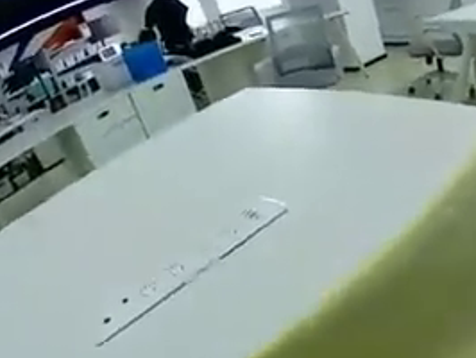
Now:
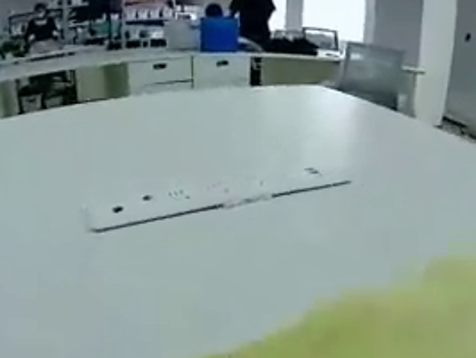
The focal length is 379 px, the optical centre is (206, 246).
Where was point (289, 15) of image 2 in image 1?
[203, 6]
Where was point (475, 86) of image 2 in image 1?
[401, 4]
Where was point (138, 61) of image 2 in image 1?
[83, 119]
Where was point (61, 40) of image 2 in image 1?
[5, 116]
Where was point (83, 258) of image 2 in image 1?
out of view
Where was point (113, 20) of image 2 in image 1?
[45, 79]
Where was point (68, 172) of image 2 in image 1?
[59, 291]
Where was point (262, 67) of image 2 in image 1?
[197, 70]
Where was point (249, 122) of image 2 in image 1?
[191, 171]
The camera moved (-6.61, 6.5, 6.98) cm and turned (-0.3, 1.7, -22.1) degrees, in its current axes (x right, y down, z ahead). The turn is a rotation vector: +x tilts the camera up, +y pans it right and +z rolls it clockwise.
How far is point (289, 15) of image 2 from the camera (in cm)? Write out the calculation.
Same point in image 1: (203, 6)
Lens distortion: too large to triangulate
Estimated depth ≈ 552.1 cm
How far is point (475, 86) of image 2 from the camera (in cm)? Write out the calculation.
Same point in image 1: (401, 4)
Lens distortion: too large to triangulate
Estimated depth ≈ 370.9 cm
